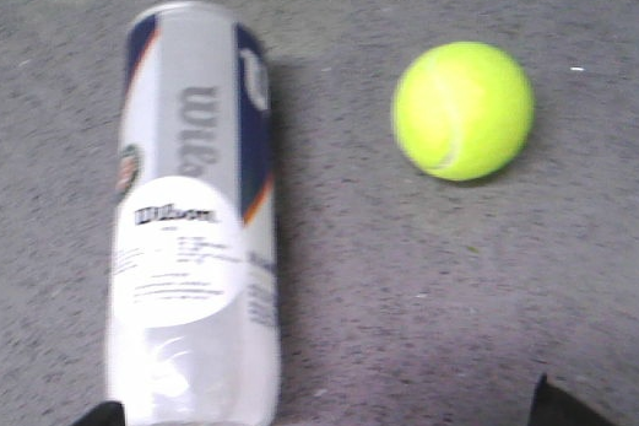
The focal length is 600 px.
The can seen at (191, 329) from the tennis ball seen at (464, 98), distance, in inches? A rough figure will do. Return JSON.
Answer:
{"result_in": 6}
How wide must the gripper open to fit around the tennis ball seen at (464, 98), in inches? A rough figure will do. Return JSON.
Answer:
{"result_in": 3}
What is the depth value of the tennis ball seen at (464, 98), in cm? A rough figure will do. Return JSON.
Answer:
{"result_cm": 28}
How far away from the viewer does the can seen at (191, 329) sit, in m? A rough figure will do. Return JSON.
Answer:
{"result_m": 0.24}
